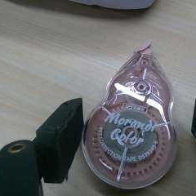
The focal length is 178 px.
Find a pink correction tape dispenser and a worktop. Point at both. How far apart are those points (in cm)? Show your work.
Pink correction tape dispenser: at (132, 131), depth ≈ 8.2 cm
Worktop: at (10, 61), depth ≈ 13.5 cm
Offset across the image ≈ 10.0 cm
Depth offset = 13.5 − 8.2 = 5.3 cm
Total distance = √(offset across the image² + depth offset²) = √(10.0² + 5.3²) = 11.3 cm
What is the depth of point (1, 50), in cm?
14.0
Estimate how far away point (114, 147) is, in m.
0.080
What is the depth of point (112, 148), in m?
0.080
